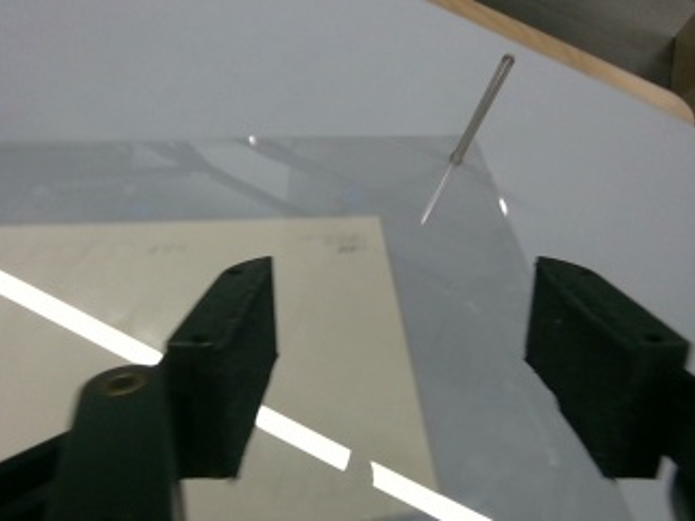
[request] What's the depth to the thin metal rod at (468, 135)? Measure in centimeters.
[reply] 25.2 centimeters
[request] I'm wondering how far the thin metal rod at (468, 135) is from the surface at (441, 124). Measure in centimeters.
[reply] 3.5 centimeters
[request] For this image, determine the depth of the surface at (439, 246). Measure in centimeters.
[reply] 23.7 centimeters
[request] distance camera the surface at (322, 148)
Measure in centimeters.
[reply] 25.7 centimeters
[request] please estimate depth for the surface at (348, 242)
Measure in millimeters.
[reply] 228 millimeters
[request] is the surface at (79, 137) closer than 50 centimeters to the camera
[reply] Yes
